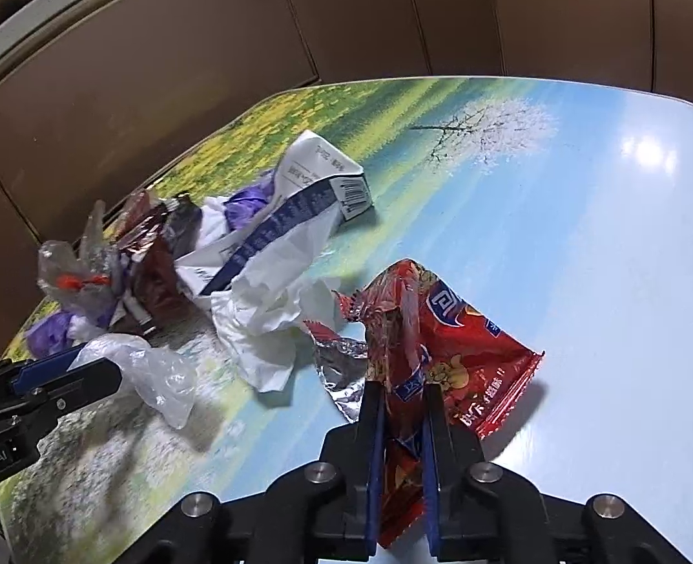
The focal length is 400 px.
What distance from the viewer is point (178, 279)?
0.22 meters

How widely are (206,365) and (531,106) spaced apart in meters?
0.32

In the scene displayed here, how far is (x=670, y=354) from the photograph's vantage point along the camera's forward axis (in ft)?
0.40

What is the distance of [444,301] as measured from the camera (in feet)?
0.42

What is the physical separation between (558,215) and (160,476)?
255mm

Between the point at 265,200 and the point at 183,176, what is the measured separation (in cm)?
25.1

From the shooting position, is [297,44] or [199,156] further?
[297,44]

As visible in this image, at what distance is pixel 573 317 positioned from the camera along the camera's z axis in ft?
0.50

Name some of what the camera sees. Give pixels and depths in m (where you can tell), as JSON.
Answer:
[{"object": "crumpled red snack bag", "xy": [460, 344], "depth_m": 0.128}, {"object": "clear bag", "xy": [163, 373]}, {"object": "milk carton", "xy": [321, 182], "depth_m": 0.231}]

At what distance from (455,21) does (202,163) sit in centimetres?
75.0

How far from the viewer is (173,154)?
59.8cm

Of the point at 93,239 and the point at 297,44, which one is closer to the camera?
the point at 93,239

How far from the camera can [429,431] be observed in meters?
0.09

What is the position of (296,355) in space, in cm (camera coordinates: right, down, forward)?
(-2.5, 3.6, 19.2)

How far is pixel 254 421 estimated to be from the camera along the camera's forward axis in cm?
17.5

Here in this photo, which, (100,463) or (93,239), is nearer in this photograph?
(100,463)

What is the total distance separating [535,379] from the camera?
141 mm

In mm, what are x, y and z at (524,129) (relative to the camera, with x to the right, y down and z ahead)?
(136, -121, 273)
